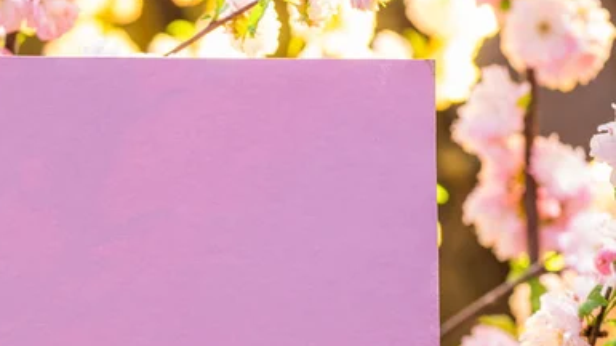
The maximum extent of the cluster of pink flowers at (508, 164) is roughly 10.5 centimeters.
The real-world width of the cluster of pink flowers at (508, 164) is close to 6.9 centimeters.
